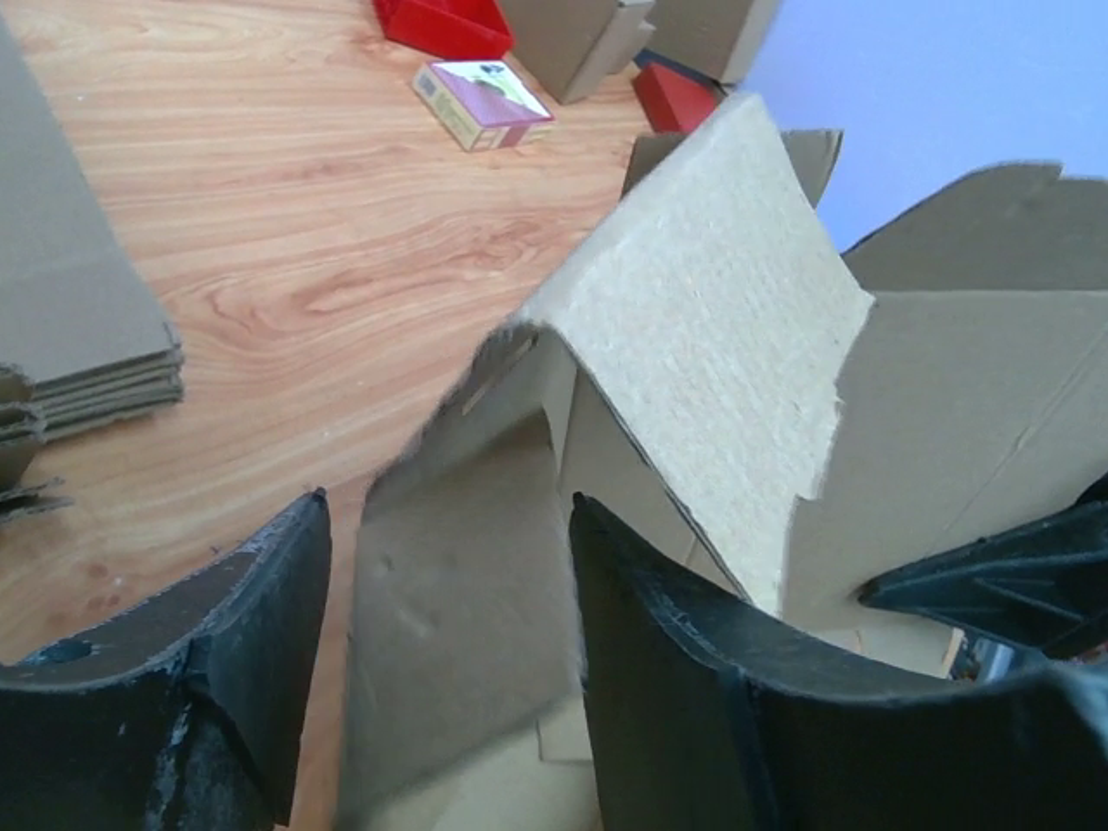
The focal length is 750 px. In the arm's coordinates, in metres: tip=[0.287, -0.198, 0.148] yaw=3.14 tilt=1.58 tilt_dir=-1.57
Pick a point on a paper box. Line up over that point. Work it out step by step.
Paper box: at (823, 411)
Going straight down, the gripper lands at: (449, 509)
Offset right in the picture ≈ 0.038 m
Offset up in the picture ≈ -0.003 m
Picture right, in the arm's axes = (cos(yaw), sin(yaw)) = (cos(3.14), sin(3.14)) = (-1.000, 0.002)
Picture up, in the arm's axes = (-sin(yaw), cos(yaw)) = (-0.002, -1.000)
Move = offset right × picture right + offset up × picture up = 0.038 × (-1.000, 0.002) + (-0.003) × (-0.002, -1.000) = (-0.038, 0.003) m
New position = tip + move = (0.287, -0.198) + (-0.038, 0.003) = (0.249, -0.195) m
Distance to move = √((-0.038)² + 0.003²) = 0.038 m
Lined up before the move (within 0.02 m)? 0.038 ≥ 0.02, so no
